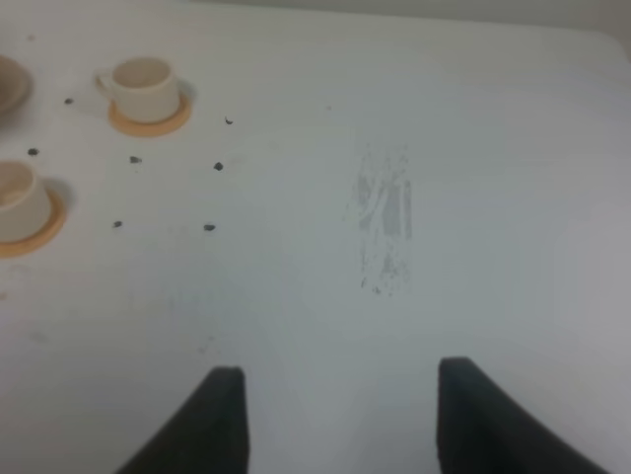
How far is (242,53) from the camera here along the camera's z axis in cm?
60.8

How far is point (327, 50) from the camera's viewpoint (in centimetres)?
61.6

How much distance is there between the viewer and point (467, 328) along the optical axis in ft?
1.305

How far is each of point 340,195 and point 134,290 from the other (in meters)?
0.175

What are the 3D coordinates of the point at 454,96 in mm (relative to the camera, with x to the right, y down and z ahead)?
(134, -138, 569)

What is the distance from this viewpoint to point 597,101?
0.569 meters

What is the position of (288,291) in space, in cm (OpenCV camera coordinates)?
(-1.7, 3.5, 41.4)

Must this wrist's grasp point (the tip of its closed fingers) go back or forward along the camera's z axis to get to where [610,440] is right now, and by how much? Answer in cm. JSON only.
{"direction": "back", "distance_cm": 2.1}

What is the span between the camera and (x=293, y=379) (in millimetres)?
370

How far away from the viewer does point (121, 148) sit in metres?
0.508

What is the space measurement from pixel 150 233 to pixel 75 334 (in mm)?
94

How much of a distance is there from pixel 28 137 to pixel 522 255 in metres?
0.416

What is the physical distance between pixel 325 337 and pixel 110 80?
0.937ft

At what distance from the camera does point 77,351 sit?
0.380 meters

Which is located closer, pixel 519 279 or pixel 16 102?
pixel 519 279

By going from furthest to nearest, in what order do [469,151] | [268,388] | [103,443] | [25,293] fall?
1. [469,151]
2. [25,293]
3. [268,388]
4. [103,443]

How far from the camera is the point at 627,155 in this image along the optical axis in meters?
0.518

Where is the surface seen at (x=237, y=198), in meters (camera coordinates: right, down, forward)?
(-0.061, -0.033, 0.472)

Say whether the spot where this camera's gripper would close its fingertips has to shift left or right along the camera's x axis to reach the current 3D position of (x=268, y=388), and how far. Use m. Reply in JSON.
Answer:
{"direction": "left", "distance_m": 0.032}

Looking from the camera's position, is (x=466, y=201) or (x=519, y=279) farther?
(x=466, y=201)

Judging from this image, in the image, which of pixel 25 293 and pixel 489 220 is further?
pixel 489 220

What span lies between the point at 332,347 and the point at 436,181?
181mm

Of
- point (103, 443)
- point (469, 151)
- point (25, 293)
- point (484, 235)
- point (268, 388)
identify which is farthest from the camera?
point (469, 151)

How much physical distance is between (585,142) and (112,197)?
0.404 m

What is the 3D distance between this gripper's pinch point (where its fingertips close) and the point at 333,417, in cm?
24.7

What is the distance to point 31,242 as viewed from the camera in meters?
0.432

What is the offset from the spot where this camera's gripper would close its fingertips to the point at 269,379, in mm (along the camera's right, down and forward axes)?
(-32, 55, 250)
